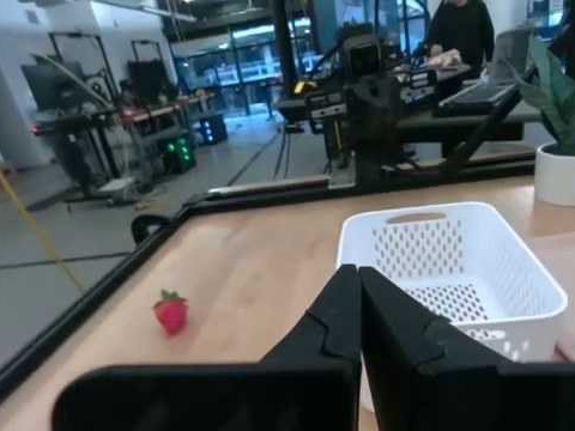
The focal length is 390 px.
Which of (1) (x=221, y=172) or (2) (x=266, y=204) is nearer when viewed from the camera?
(2) (x=266, y=204)

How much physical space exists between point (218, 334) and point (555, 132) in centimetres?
51.3

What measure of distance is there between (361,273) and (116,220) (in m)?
3.616

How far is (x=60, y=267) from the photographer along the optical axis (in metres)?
2.680

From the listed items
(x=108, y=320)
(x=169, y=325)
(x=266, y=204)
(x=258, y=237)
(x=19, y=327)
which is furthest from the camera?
(x=19, y=327)

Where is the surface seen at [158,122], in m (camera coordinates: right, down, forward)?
(-1.323, -0.964, 4.178)

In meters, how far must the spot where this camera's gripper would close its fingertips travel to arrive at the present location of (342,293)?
0.024

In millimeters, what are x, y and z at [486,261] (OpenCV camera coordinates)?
(194, 45, 358)

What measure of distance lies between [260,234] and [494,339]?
0.439 metres

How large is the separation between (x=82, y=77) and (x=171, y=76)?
2.984 ft

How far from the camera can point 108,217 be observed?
140.47 inches

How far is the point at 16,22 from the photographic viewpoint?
14.360 feet

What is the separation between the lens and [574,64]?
552 mm

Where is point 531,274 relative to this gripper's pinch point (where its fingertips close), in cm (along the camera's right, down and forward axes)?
(15.3, 2.2, 15.1)

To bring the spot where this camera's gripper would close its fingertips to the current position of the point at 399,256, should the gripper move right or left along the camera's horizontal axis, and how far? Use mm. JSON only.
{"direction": "right", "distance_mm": 99}

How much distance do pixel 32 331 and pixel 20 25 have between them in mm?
3846

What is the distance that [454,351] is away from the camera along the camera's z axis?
0.059 meters

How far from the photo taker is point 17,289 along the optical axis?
2.513 m

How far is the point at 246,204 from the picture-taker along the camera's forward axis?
0.745 meters

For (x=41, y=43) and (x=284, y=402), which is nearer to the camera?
(x=284, y=402)

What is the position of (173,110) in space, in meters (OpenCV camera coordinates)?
(-1.188, -1.102, 4.215)

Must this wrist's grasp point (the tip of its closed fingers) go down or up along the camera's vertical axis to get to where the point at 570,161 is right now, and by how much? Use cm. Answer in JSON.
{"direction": "up", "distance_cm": 9.3}

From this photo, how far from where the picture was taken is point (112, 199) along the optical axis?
378.6 centimetres

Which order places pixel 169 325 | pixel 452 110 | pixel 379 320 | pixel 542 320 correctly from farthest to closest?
1. pixel 452 110
2. pixel 169 325
3. pixel 542 320
4. pixel 379 320

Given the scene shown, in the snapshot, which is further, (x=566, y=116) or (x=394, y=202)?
(x=394, y=202)

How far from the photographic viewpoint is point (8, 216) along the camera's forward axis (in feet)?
13.850

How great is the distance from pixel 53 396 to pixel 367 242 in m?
0.324
